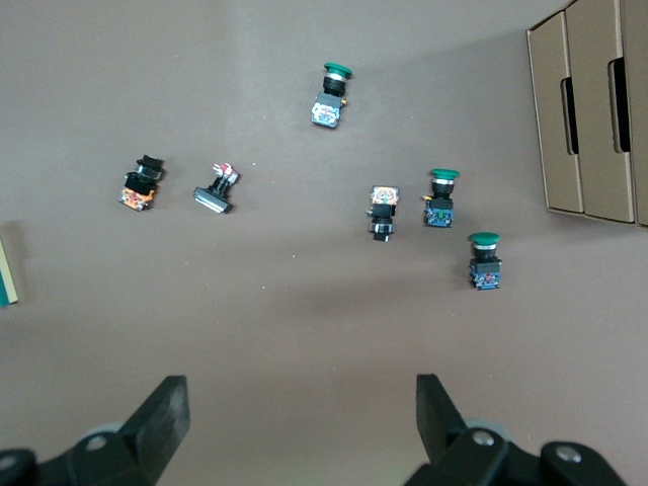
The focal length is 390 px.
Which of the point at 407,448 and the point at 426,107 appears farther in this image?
the point at 407,448

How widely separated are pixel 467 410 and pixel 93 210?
656 mm

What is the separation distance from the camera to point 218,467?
659 millimetres

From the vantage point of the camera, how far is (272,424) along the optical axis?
64.0cm

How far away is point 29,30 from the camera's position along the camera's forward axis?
21.05 inches

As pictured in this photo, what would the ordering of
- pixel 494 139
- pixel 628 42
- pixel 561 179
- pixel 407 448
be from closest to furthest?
1. pixel 628 42
2. pixel 561 179
3. pixel 494 139
4. pixel 407 448

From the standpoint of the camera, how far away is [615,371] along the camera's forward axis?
23.71 inches

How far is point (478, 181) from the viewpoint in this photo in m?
0.554

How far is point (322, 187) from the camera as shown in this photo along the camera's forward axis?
1.846ft

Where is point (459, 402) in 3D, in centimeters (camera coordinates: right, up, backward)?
(21.1, -25.2, -62.1)

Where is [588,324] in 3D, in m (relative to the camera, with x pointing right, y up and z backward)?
(0.398, -0.121, -0.589)

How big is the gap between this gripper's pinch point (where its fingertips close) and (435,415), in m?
0.062

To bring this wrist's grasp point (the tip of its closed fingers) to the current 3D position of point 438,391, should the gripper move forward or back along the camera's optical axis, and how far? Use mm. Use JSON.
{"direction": "back", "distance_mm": 32}

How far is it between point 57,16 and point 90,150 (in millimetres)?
179

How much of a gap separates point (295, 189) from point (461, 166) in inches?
9.34

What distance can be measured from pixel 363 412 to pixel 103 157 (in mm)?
557

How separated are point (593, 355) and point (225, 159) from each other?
2.070 feet

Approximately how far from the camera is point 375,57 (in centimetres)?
52.7

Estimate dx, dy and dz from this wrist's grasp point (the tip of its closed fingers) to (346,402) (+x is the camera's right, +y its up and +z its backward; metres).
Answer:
(0.043, -0.194, -0.463)

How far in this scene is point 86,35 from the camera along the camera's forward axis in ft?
1.751

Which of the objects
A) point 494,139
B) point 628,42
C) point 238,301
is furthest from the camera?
point 238,301

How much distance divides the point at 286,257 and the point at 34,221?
384 millimetres

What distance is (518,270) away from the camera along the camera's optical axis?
0.577 m

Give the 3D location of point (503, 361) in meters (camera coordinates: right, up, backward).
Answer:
(0.275, -0.182, -0.605)

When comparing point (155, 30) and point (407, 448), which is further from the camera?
point (407, 448)

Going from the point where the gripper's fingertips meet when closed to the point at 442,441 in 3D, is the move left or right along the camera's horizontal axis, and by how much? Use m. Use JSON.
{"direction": "right", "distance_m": 0.045}

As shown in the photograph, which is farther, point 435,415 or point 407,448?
point 407,448
